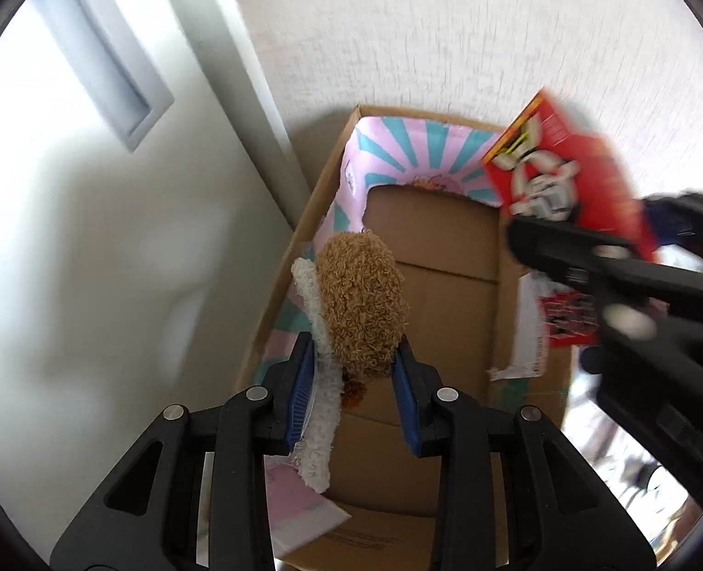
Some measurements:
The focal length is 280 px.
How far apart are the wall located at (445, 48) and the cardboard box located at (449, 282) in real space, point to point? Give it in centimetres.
It's about 19.2 cm.
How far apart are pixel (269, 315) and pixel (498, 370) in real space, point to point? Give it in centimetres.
It's about 16.9 cm.
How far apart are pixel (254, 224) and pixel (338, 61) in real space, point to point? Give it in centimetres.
It's about 17.0 cm.
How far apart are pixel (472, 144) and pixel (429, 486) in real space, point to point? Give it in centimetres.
It's about 28.0 cm.
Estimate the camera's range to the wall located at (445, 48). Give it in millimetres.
Looks like 151 mm.
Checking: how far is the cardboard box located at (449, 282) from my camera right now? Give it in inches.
Roughly 8.8 in from the viewpoint.
